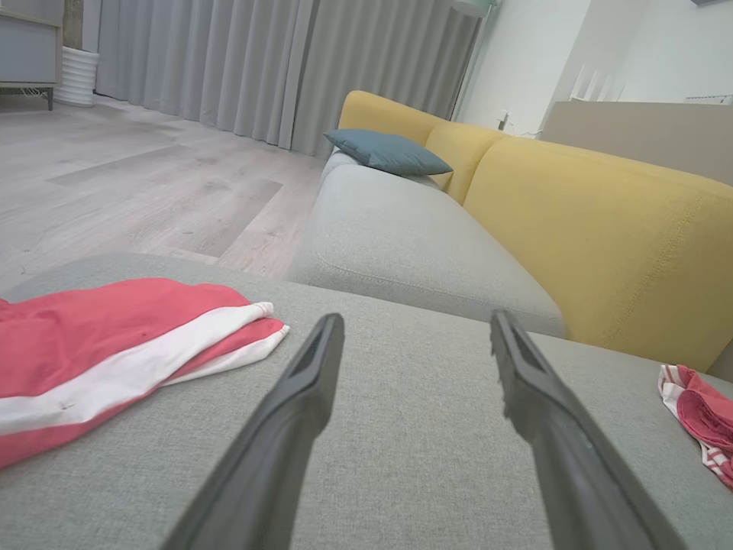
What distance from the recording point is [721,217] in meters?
0.575

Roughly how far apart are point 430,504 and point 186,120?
154.94 inches

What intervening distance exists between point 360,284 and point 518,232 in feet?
2.212

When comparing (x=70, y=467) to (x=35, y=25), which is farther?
(x=35, y=25)

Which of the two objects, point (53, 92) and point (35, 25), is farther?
point (53, 92)

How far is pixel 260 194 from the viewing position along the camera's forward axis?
2071mm

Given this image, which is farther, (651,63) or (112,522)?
(651,63)

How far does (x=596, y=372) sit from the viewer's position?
435 mm

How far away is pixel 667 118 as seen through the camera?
1.023 metres

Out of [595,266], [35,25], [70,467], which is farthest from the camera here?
[35,25]

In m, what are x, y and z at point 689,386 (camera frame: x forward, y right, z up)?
(0.382, 0.379, -0.130)

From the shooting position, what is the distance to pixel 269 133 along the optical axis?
357.0cm

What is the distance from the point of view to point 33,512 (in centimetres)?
18.8

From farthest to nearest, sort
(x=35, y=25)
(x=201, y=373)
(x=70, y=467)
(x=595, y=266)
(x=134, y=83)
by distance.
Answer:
(x=134, y=83) → (x=35, y=25) → (x=595, y=266) → (x=201, y=373) → (x=70, y=467)

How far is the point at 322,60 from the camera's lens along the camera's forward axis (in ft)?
11.117

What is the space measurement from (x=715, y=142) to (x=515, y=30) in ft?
6.580

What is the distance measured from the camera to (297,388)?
0.082m

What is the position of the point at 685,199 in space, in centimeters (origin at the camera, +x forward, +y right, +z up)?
(60.2, 57.2, 13.8)

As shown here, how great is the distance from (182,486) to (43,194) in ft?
5.220

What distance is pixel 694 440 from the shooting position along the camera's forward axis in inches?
13.45

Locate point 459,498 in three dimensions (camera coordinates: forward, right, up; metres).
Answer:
(0.235, 0.061, -0.149)

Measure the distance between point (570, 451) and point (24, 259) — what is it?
1.314m

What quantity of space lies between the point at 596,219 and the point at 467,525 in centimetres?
76.6
